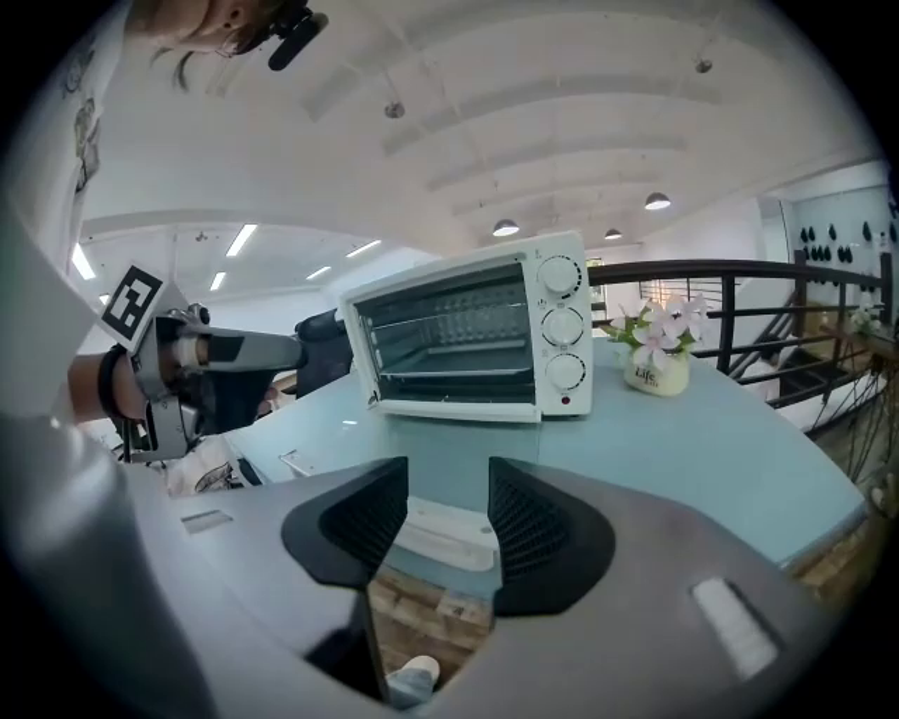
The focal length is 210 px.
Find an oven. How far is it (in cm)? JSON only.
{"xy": [471, 330], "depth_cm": 57.0}
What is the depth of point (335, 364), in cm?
116.9
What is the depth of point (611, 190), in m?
3.397
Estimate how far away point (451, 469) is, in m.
0.258
